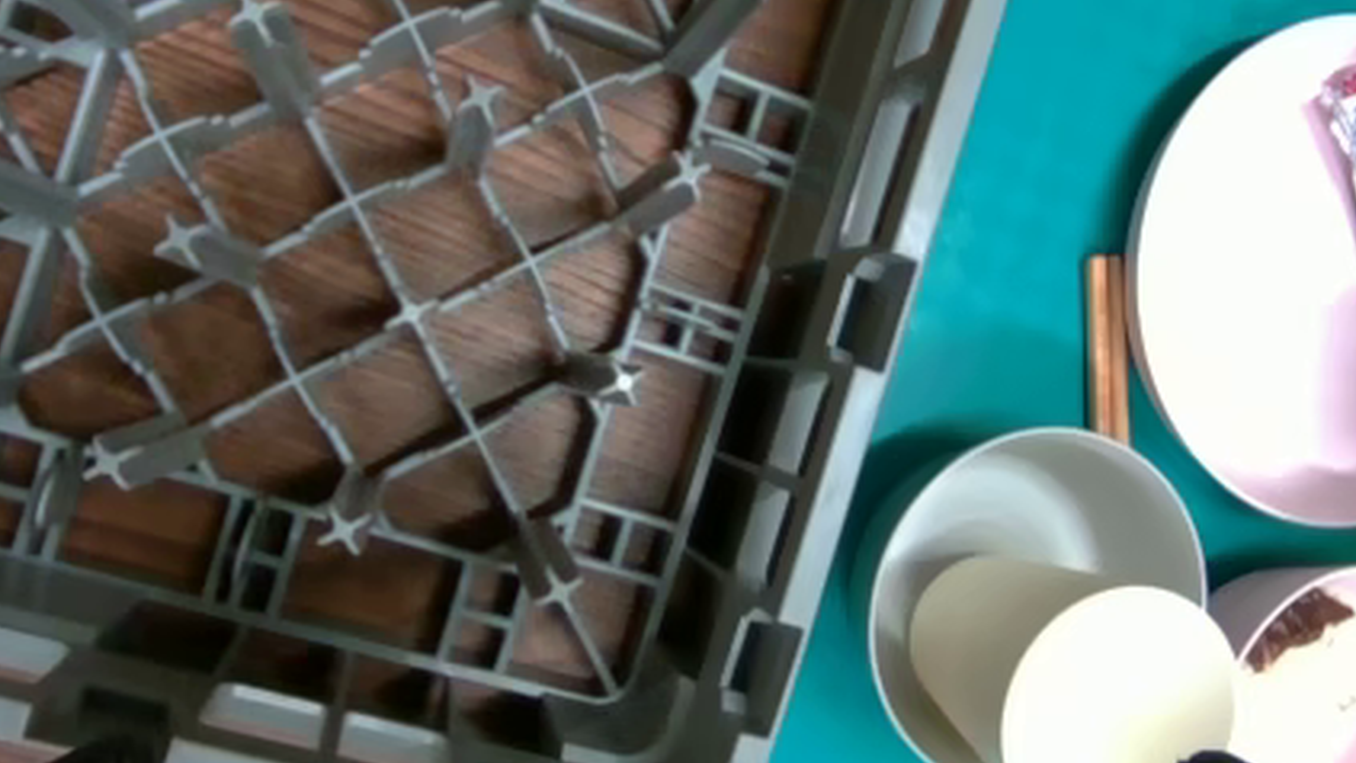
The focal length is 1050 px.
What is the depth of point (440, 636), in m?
0.322
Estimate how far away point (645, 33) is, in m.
0.329
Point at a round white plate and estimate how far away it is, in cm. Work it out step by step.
Pixel: (1303, 418)
Opposite edges: (1254, 46), (1353, 523)
Apparent size = √((1353 - 1254)² + (523 - 46)²) = 487 px
Actual size ≈ 18.1 cm
Distance from the camera = focal length × actual size / apparent size = 1050 × 18.1 / 487 = 39.0 cm
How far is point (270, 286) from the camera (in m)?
0.313
